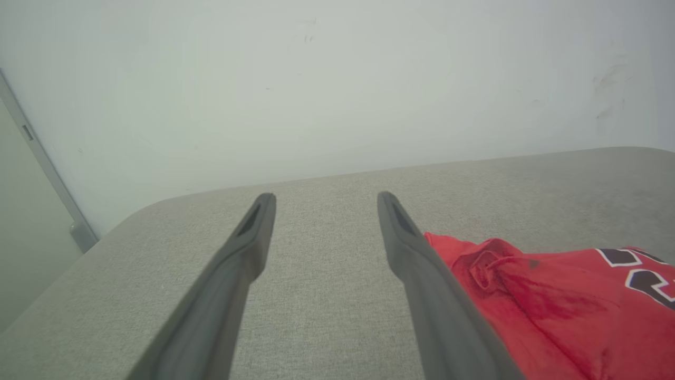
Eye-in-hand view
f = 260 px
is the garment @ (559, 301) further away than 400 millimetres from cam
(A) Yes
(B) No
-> B
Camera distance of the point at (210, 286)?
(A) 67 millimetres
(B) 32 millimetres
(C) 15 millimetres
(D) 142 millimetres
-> A
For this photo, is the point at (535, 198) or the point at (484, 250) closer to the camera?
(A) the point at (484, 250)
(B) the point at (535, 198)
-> A
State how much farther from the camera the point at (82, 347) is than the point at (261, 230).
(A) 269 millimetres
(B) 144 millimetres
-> B
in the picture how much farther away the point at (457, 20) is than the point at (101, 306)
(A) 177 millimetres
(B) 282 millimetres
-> B
